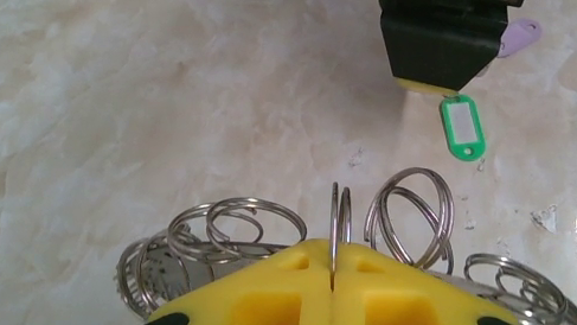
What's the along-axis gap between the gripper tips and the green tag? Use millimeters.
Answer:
193 millimeters
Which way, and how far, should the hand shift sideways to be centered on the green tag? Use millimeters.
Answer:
84 millimeters to the right
